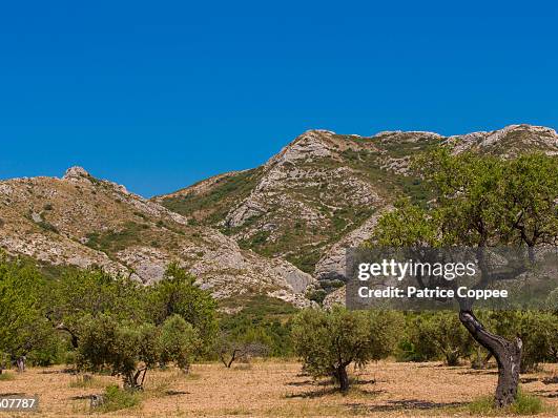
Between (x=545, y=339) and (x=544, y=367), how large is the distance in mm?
13994

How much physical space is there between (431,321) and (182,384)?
97.0 ft

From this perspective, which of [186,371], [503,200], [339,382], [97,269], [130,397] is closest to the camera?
[503,200]

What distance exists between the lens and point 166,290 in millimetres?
61549

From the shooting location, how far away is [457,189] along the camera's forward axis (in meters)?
25.5

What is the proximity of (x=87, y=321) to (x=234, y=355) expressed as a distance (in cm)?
3490

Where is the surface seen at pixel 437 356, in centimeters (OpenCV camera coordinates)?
(1960, 1823, 6894)

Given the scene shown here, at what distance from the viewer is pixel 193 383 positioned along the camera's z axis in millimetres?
44081

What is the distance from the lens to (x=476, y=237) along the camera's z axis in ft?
80.8

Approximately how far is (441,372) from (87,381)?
98.4 feet

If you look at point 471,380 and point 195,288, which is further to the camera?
point 195,288

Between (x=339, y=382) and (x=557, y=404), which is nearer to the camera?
(x=557, y=404)

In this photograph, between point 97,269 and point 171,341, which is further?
point 97,269

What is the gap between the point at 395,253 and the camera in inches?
988

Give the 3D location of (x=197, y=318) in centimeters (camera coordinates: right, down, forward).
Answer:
(-898, 1205, 6168)

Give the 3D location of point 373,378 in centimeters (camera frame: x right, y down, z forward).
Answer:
(757, 1357, 4473)

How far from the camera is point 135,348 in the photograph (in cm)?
3552

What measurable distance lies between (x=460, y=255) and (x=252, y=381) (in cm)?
2536

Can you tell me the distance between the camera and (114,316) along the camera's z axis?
124 feet

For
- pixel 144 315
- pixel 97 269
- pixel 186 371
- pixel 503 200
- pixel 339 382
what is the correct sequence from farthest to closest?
pixel 97 269 > pixel 144 315 > pixel 186 371 > pixel 339 382 > pixel 503 200

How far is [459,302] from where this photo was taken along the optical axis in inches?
940

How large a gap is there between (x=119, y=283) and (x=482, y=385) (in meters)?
46.3

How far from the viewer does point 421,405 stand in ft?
86.7
